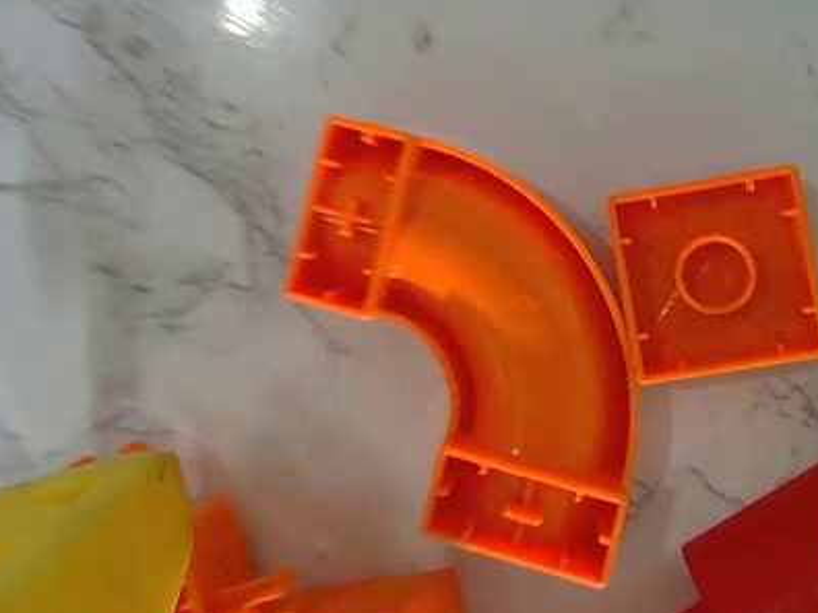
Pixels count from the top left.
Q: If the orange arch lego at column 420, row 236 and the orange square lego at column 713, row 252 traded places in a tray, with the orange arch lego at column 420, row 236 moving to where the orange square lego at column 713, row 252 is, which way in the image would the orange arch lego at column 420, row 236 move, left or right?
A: right
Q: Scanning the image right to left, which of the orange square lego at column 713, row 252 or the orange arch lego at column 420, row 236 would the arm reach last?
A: the orange arch lego
